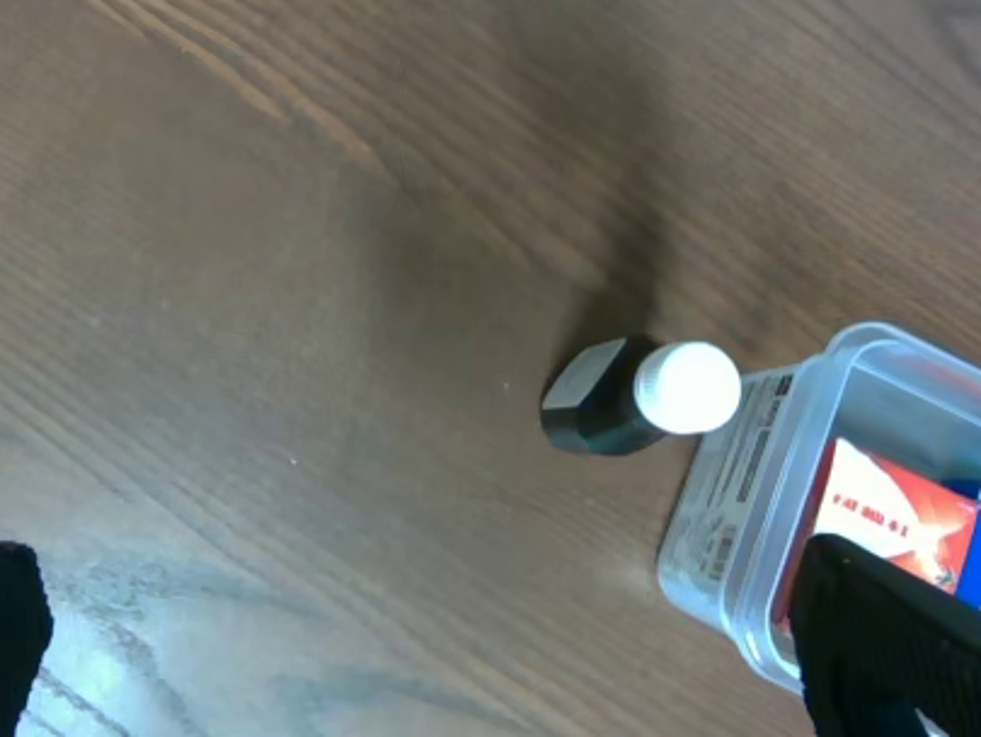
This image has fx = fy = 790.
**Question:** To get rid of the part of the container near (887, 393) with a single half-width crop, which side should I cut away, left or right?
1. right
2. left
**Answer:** 1

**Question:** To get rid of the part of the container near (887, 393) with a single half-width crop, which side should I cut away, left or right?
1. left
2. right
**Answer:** 2

